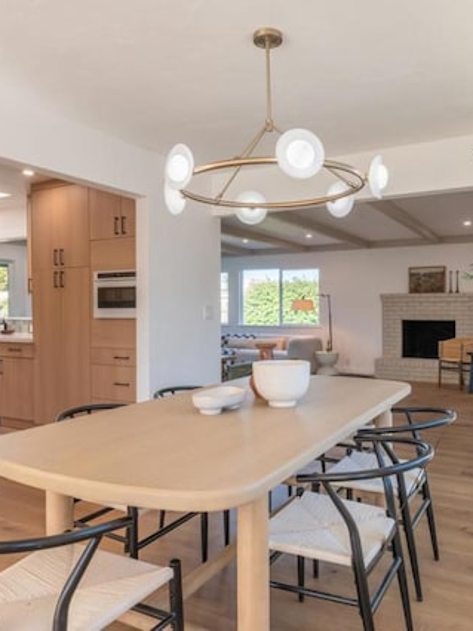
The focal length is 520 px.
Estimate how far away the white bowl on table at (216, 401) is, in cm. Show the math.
Opposite edges: (193, 405), (247, 394)
True size: about 20.3 cm
Size in pixels = sqrt((247 - 193)^2 + (405 - 394)^2) = 55 px
Depth = focal length * true size / size in pixels = 520 * 20.3 / 55 = 191.9 cm
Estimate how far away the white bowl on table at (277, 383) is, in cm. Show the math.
Opposite edges: (251, 379), (310, 379)
True size: about 23.1 cm
Size in pixels = 310 - 251 = 59 px
Depth = focal length * true size / size in pixels = 520 * 23.1 / 59 = 203.6 cm
